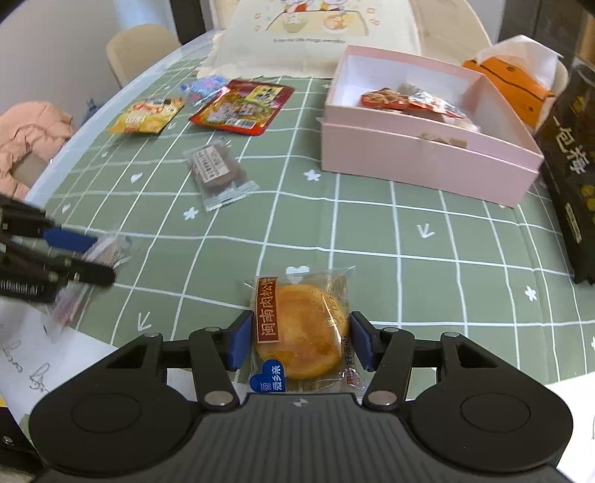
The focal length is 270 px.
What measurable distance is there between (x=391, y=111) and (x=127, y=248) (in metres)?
0.304

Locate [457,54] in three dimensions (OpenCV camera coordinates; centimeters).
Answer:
(37.1, -46.7, 45.9)

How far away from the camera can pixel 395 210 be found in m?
0.212

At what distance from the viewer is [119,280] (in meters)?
0.187

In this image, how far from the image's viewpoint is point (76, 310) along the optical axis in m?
0.172

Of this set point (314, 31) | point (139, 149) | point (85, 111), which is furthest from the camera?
point (85, 111)

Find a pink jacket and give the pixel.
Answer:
(29,141)

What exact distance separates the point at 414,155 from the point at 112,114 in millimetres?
502

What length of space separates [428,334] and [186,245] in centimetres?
18.5

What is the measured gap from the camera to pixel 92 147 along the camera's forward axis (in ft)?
1.038

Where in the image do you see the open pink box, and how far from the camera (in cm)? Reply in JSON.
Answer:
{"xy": [427, 156], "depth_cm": 19.9}

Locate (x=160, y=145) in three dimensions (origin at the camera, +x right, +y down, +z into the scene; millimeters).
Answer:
(-171, -127, 286)

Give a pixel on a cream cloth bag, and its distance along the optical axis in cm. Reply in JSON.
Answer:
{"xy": [312, 33], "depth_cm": 33.3}

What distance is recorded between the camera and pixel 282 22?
33.7 centimetres

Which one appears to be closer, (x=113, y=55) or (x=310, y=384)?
(x=310, y=384)

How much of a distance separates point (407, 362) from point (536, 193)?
0.962 feet

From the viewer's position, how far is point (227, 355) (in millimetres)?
87

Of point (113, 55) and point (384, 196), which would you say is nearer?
point (384, 196)

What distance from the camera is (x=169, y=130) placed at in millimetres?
304

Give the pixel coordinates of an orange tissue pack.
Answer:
(513, 77)

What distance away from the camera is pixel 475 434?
1.53 inches
